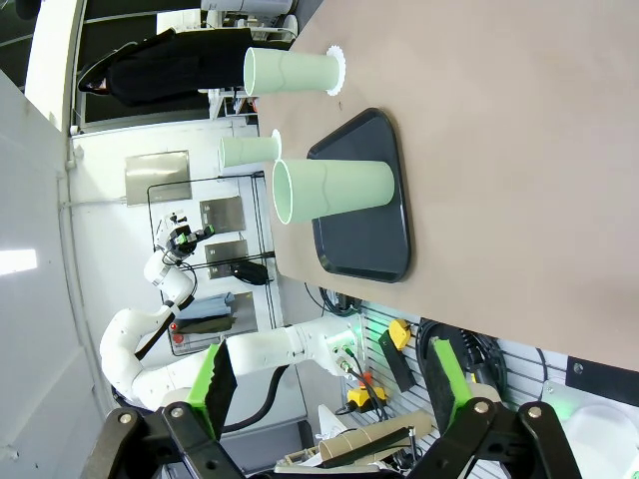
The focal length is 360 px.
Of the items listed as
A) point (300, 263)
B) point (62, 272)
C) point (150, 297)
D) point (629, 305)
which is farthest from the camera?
point (150, 297)

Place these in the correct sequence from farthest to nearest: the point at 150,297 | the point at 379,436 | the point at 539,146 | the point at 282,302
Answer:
the point at 282,302
the point at 150,297
the point at 379,436
the point at 539,146

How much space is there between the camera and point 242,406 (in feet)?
13.99

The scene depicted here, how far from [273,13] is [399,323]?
309.5 centimetres

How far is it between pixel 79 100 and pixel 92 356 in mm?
3138

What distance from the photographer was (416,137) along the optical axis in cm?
44.1

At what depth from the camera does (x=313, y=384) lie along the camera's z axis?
4.26m

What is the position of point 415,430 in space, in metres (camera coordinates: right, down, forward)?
(0.203, 0.407, 0.721)

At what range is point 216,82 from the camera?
2.18 metres

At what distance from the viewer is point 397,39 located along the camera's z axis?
0.43 metres

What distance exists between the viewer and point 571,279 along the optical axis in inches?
10.50

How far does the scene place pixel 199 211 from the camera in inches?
160.61

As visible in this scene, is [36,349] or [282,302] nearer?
[36,349]

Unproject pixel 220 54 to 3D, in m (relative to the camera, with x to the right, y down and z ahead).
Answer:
(-0.669, -1.240, 2.032)

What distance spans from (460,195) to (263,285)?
403.2 cm

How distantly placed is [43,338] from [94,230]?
1555 mm

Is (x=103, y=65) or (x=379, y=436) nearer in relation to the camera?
(x=379, y=436)

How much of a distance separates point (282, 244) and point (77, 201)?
374.7 cm

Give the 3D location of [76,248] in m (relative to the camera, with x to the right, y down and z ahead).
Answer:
(-2.910, 0.014, 3.562)

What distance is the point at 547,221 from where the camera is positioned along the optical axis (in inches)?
11.22

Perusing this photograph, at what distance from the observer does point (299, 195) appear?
0.44 metres

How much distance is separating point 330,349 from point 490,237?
0.71 meters
